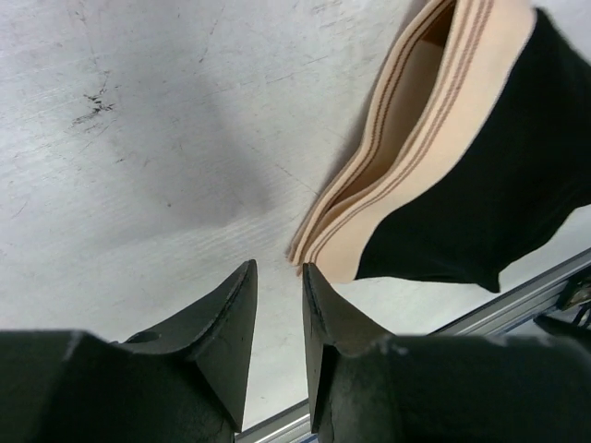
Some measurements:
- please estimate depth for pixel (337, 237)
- 192 millimeters or so.
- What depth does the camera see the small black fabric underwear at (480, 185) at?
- About 210 millimeters from the camera.
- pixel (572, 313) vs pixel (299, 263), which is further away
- I think pixel (572, 313).
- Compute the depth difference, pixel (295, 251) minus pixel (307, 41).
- Pixel (295, 251) sits 65 millimeters further back.
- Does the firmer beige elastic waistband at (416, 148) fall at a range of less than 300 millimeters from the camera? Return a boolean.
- True
